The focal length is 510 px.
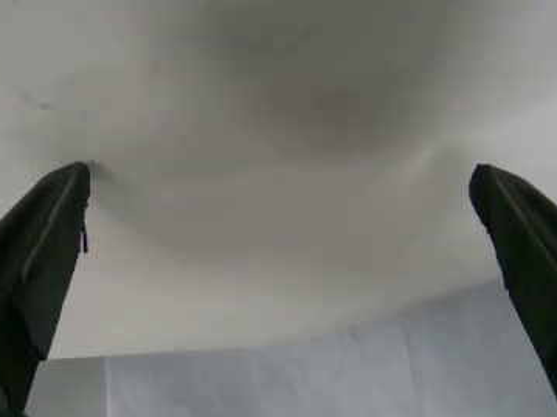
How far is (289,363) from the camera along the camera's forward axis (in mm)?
770

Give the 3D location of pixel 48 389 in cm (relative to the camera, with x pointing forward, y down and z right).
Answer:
(77.6, 28.1, -35.6)

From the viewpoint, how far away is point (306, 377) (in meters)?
0.754

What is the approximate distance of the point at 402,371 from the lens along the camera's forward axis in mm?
687

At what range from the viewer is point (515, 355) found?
62.6 centimetres

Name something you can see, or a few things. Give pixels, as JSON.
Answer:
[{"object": "door", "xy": [264, 36]}]

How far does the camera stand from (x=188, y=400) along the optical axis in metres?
0.853

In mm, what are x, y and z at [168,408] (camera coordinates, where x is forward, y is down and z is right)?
(870, 341, -189)

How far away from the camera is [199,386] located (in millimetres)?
840

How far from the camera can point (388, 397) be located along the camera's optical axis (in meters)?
0.690

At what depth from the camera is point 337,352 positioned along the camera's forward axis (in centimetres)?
73.5
